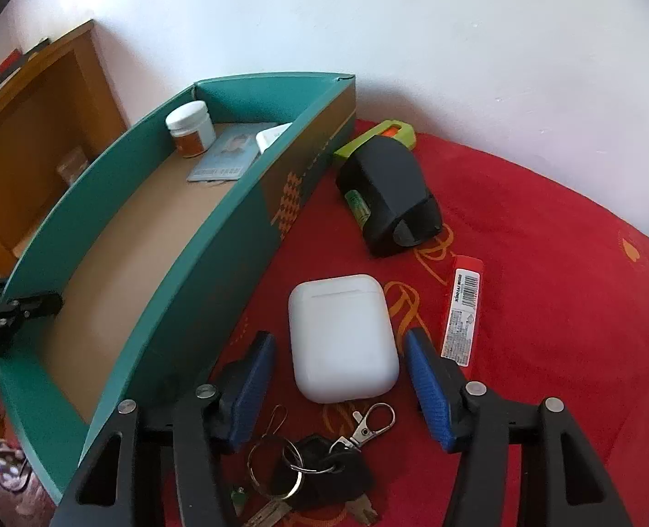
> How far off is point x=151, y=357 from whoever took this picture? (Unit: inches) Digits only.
3.2
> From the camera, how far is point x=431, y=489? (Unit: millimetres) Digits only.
86
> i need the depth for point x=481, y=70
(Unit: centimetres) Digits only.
16.6
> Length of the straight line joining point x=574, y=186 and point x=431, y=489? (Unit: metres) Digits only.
0.281
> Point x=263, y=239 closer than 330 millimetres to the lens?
yes
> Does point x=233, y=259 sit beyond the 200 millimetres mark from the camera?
no
